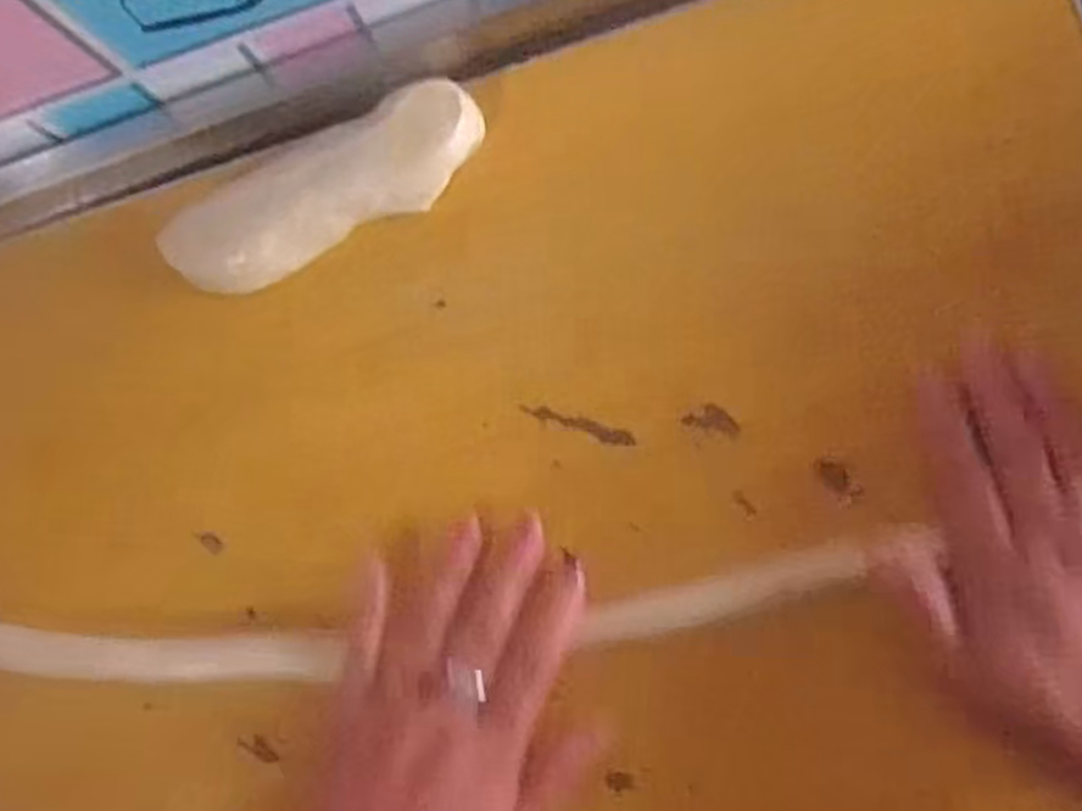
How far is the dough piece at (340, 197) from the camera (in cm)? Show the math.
Edges: (171, 268), (481, 110)
Actual span ≈ 15.4 cm
Span in pixels = sqrt((481 - 171)^2 + (268 - 110)^2) = 348 px
Focal length ≈ 980 px
Distance = focal length * actual span / span in pixels = 980 * 15.4 / 348 = 43.4 cm
